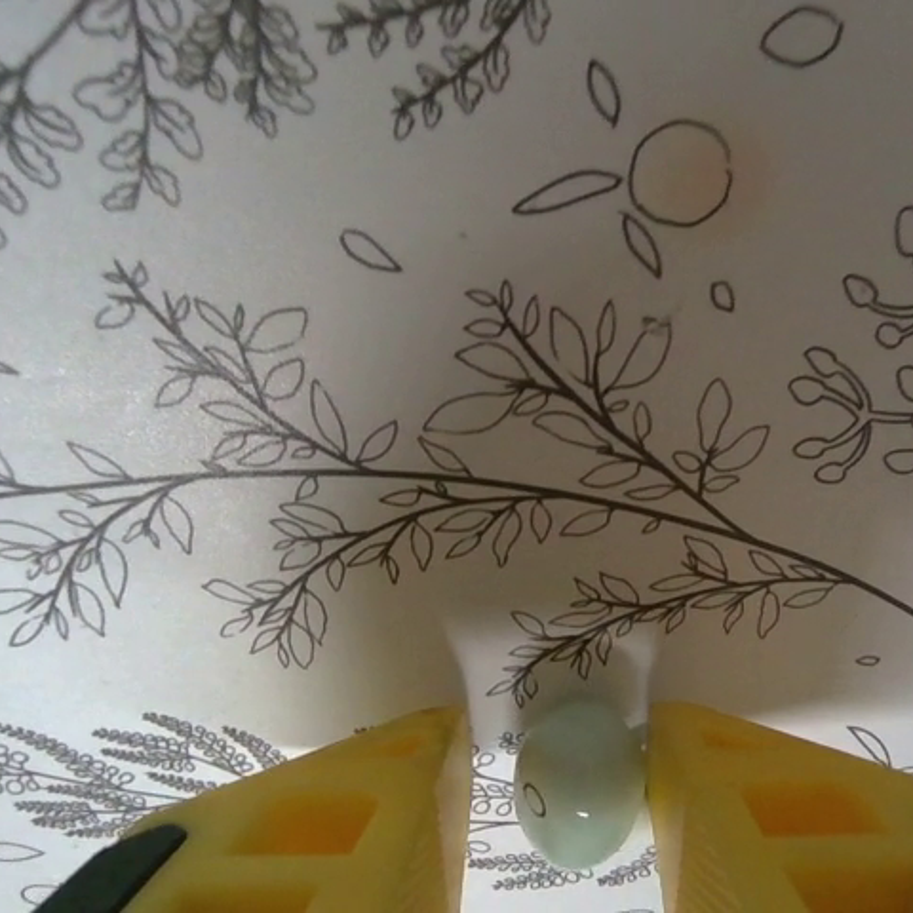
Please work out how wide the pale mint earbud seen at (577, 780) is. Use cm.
about 1.6 cm

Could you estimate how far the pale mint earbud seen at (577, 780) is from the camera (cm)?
about 8.7 cm

